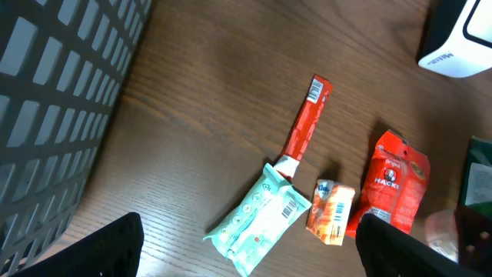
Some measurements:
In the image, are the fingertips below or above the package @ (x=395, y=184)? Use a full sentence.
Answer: The fingertips appear below the package @ (x=395, y=184) in the image.
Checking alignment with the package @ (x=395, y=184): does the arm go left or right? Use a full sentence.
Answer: Aligning the TCP with the package @ (x=395, y=184) requires a shift to the right.
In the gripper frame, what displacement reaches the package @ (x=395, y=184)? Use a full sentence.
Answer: The hand-frame displacement from the fingertips to the package @ (x=395, y=184) is 19.8 cm to the right, 12.8 cm down and 20.1 cm forward.
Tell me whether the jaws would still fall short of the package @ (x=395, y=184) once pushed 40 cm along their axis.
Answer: no
